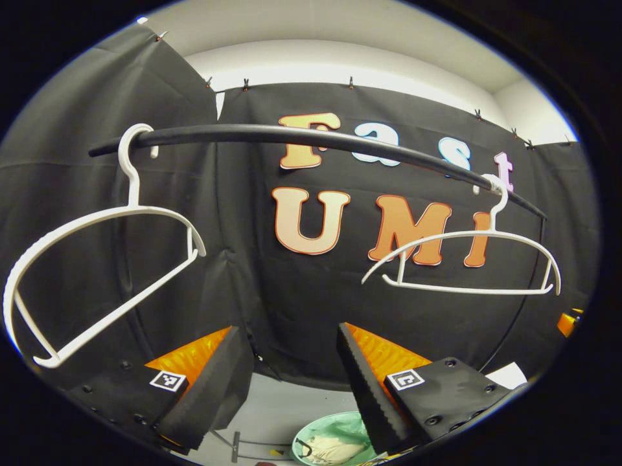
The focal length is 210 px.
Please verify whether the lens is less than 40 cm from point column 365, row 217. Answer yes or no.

No.

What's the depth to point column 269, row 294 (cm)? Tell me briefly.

Somewhere near 93.4 cm.

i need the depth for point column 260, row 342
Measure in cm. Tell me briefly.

Somewhere near 100.8 cm.

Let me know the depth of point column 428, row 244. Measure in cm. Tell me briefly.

80.5 cm from the camera.

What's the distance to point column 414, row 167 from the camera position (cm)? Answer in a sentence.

I'd estimate 81.6 cm.

